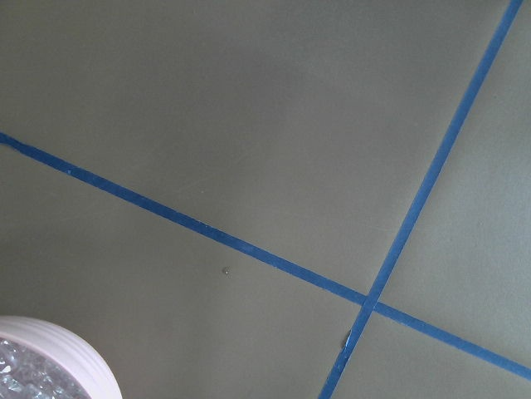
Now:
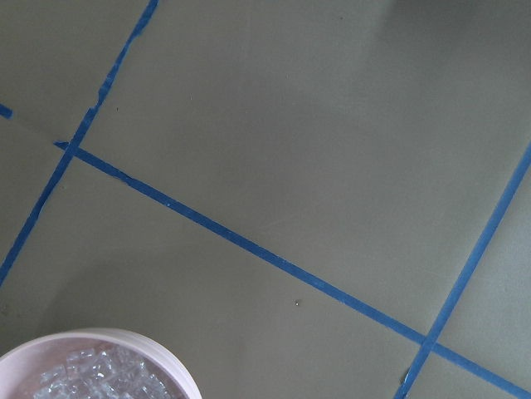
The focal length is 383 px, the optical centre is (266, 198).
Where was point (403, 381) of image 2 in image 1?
[344, 345]
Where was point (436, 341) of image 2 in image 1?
[378, 300]
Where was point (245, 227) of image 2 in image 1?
[159, 191]
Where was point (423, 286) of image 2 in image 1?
[361, 242]
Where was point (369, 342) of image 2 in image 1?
[306, 306]
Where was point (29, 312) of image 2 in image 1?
out of view
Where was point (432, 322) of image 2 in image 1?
[373, 280]
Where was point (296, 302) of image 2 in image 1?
[224, 271]
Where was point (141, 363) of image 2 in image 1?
hidden
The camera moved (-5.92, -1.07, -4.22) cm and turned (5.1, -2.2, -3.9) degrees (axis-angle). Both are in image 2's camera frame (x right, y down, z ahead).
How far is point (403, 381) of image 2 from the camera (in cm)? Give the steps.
In image 1: (344, 345)
Lens distortion: small
With the camera's turn undone = (344, 345) rotated by (-5.1, 2.2, 3.9) degrees = (351, 393)
Parallax in x = 351 - 403 = -52 px
Pixels from centre = 351 - 266 = 85 px
Depth = (focal length · move right - pixels from centre · move ahead) / parallax = (383 · (-5.92) - 85 · (-4.22)) / (-52) = (-2267.36 - (-358.7)) / (-52) = -1908.66 / (-52) = 36.7 cm
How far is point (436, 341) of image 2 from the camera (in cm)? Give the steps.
In image 1: (378, 300)
Lens distortion: small
With the camera's turn undone = (378, 300) rotated by (-5.1, 2.2, 3.9) degrees = (389, 347)
Parallax in x = 389 - 436 = -47 px
Pixels from centre = 389 - 266 = 123 px
Depth = (focal length · move right - pixels from centre · move ahead) / parallax = (383 · (-5.92) - 123 · (-4.22)) / (-47) = (-2267.36 - (-519.06)) / (-47) = -1748.3 / (-47) = 37.2 cm
